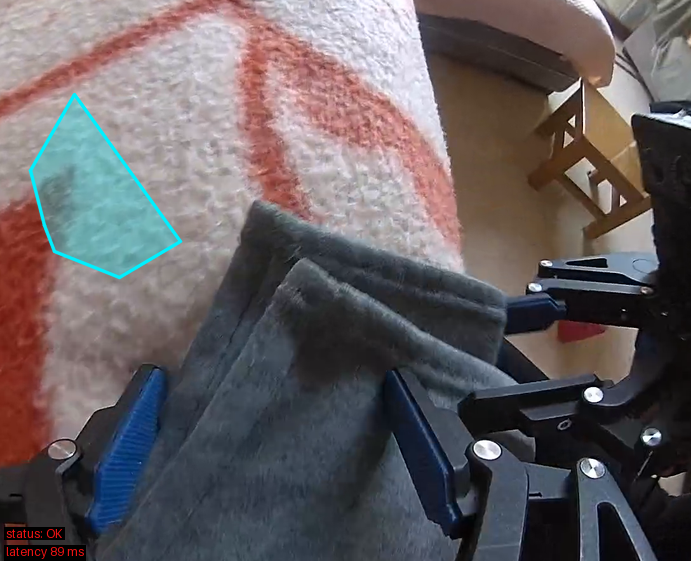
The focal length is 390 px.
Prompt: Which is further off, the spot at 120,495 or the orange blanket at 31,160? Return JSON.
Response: {"value": "orange blanket at 31,160"}

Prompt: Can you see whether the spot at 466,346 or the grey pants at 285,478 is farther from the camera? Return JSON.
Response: {"value": "spot at 466,346"}

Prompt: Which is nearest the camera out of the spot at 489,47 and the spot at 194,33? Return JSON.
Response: {"value": "spot at 194,33"}

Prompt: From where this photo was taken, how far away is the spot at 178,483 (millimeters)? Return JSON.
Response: {"value_mm": 92}

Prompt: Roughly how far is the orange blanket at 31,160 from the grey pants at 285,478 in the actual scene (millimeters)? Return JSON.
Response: {"value_mm": 149}

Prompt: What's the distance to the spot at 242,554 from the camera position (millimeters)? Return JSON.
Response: {"value_mm": 91}

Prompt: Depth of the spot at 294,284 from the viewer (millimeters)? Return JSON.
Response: {"value_mm": 110}

